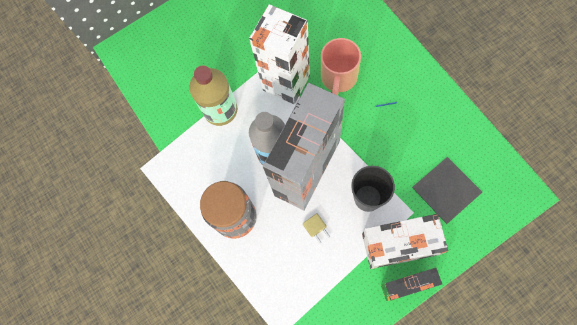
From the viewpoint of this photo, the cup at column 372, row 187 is 93.2 centimetres away.
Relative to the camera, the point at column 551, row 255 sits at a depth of 166.8 centimetres.
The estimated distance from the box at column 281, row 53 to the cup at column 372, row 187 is 30.7 centimetres.
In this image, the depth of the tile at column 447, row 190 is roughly 92.5 centimetres.
